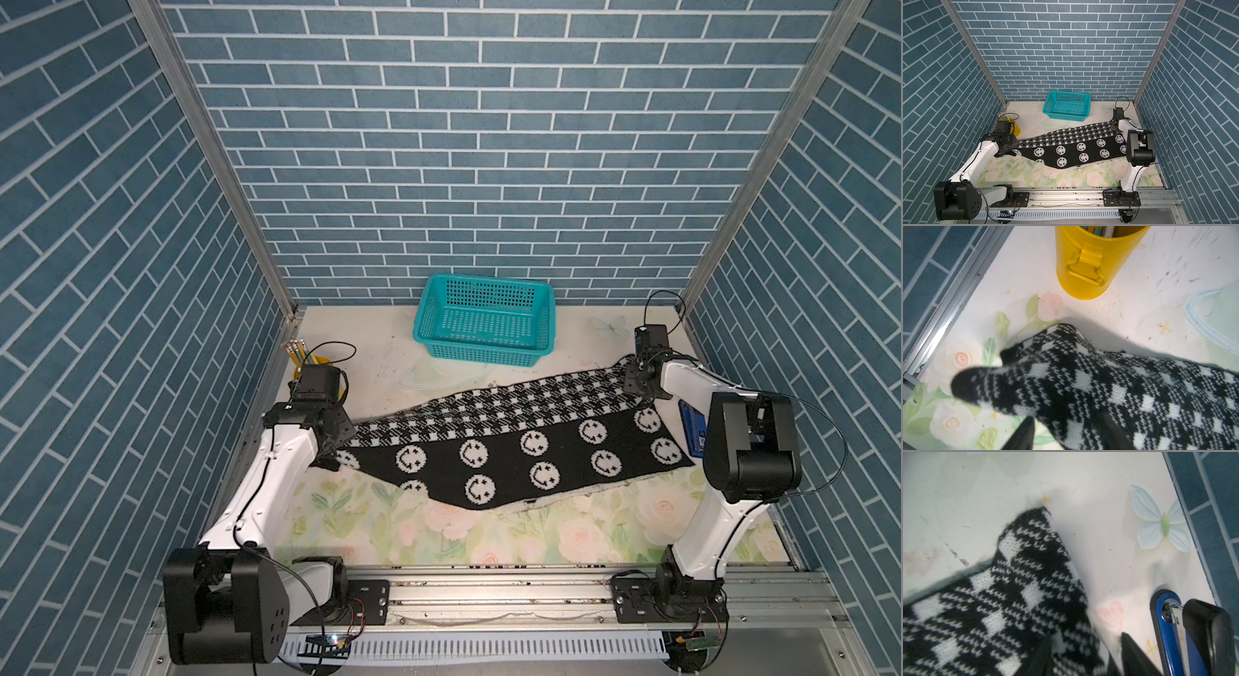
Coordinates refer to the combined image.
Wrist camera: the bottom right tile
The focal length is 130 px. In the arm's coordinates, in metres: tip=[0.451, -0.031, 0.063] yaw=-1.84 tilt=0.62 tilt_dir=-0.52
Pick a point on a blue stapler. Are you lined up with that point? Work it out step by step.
Blue stapler: pixel (1171, 636)
Going straight down, the gripper lands at: (1074, 620)
Offset right in the image: about 0.120 m
Offset up in the image: about -0.021 m
Image right, in the arm's axes = (cos(yaw), sin(yaw)) = (cos(-1.84), sin(-1.84)) = (-0.266, -0.964)
Image up, in the arm's axes = (-sin(yaw), cos(yaw)) = (0.964, -0.266)
Move = offset right * image right + offset up * image up = 0.120 * (-0.266, -0.964) + (-0.021) * (0.964, -0.266) = (-0.052, -0.110) m
Target = tip + move = (0.451, -0.031) + (-0.052, -0.110) = (0.399, -0.141) m
Distance to move = sqrt((-0.052)^2 + (-0.110)^2) = 0.122 m
Lined up (within 0.02 m)? 0.122 >= 0.02, so no
